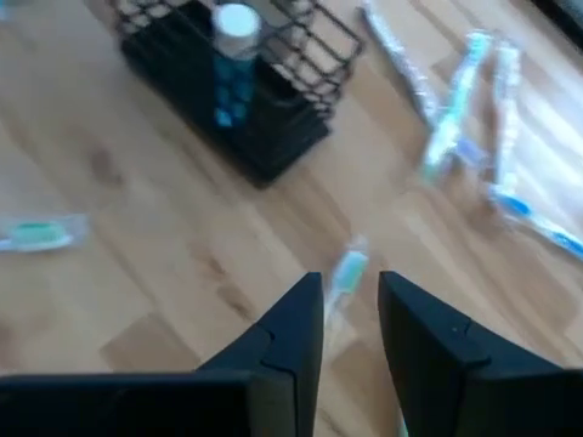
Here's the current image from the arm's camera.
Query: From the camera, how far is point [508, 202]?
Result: 12.3 inches.
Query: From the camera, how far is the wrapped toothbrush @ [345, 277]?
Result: 11.0 inches.
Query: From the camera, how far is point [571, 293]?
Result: 12.4 inches.
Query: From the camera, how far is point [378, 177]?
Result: 12.5 inches.
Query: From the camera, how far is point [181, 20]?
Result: 12.1 inches.
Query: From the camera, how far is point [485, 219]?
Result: 12.7 inches.
